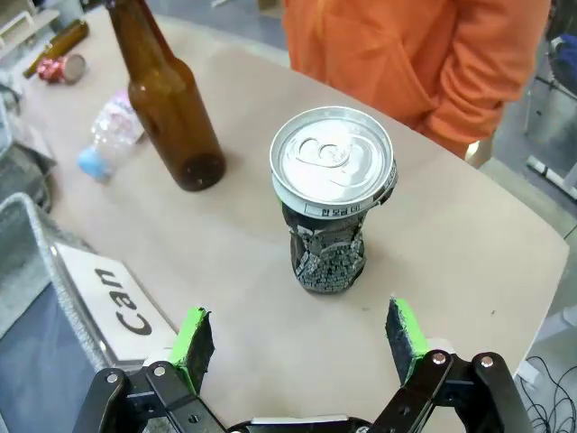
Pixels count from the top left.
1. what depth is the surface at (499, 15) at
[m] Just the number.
0.231
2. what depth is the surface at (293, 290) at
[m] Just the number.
0.244
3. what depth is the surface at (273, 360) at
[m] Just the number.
0.218
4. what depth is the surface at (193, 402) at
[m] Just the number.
0.078
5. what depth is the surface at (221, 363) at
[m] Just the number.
0.220
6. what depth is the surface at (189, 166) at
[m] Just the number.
0.270
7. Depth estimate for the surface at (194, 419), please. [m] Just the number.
0.073
